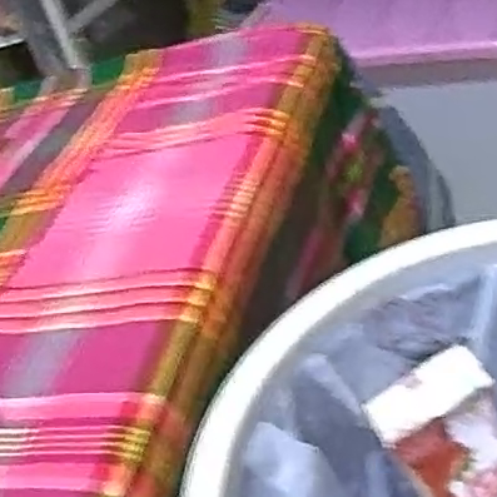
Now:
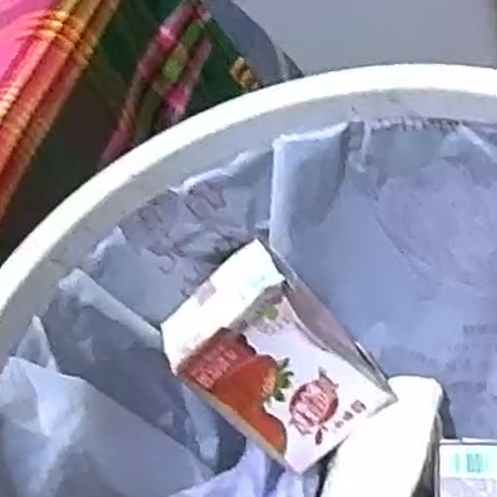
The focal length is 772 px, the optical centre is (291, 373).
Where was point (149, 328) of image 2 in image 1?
[358, 408]
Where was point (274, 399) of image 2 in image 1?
[457, 480]
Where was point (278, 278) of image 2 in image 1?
[487, 381]
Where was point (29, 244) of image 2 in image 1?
[282, 326]
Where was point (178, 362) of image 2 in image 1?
[393, 441]
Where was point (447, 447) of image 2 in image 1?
out of view
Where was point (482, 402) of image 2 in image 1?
out of view
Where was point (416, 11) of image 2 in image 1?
out of view
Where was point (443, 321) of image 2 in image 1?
out of view
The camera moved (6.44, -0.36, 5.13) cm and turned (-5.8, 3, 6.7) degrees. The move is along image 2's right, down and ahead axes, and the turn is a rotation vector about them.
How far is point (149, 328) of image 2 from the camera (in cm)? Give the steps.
Match in image 1: (358, 408)
Lens distortion: small
With the camera's turn undone = (358, 408) rotated by (5.8, -3, -6.7) degrees = (317, 324)
Parallax in x = 317 - 149 = 168 px
Pixels from centre = 317 - 291 = 26 px
Depth = (focal length * move right - pixels from centre * move ahead) / parallax = (772 * 6.44 - 26 * 5.13) / 168 = (4971.68 - 133.38) / 168 = 4838.3 / 168 = 28.8 cm
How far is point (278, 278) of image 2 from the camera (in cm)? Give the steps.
Match in image 1: (487, 381)
Lens distortion: small
With the camera's turn undone = (487, 381) rotated by (5.8, -3, -6.7) degrees = (441, 283)
Parallax in x = 441 - 278 = 163 px
Pixels from centre = 441 - 291 = 150 px
Depth = (focal length * move right - pixels from centre * move ahead) / parallax = (772 * 6.44 - 150 * 5.13) / 163 = (4971.68 - 769.5) / 163 = 4202.18 / 163 = 25.8 cm
